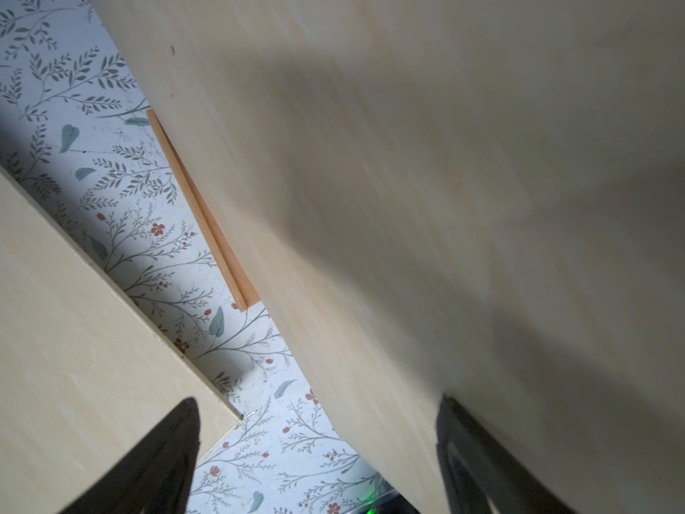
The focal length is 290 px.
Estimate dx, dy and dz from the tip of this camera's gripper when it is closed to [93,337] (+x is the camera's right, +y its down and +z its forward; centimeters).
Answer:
(-22.9, 2.2, 16.0)

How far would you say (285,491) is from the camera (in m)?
0.336

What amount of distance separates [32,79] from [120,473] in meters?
0.428

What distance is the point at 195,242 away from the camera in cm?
31.0

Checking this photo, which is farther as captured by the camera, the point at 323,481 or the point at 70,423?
the point at 323,481

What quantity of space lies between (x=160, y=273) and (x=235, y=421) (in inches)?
6.65

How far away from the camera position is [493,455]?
7.8cm

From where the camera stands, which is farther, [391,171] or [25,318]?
[25,318]

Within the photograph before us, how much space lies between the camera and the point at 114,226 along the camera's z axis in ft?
0.985

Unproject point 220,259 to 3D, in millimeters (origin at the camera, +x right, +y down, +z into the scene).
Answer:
(-115, 2, 262)

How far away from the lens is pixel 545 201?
0.047 metres

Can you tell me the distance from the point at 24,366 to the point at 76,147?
21.3cm

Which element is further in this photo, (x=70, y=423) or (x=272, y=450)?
(x=272, y=450)

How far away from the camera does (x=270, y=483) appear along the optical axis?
0.334 metres

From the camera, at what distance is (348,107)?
0.225 ft

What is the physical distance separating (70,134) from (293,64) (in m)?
0.364

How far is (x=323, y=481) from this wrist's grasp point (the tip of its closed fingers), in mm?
312

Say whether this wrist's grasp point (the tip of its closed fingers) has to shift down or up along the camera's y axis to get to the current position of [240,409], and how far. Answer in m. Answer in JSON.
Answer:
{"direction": "down", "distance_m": 0.114}

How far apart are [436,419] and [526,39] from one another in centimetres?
11.2

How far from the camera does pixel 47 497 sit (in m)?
0.266

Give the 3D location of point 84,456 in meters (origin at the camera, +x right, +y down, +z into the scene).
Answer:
(-0.252, 0.182, 0.265)

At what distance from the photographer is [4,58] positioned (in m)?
0.279

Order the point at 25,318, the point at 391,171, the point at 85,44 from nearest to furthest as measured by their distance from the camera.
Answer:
the point at 391,171 < the point at 25,318 < the point at 85,44

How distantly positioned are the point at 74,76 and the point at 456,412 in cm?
44.2

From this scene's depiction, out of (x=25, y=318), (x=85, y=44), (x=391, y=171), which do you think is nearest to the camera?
(x=391, y=171)

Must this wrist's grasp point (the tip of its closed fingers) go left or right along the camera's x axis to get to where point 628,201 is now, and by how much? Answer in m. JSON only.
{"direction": "right", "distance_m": 0.043}

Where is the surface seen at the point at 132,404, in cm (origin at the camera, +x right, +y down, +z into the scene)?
(-20.2, 13.2, 26.4)
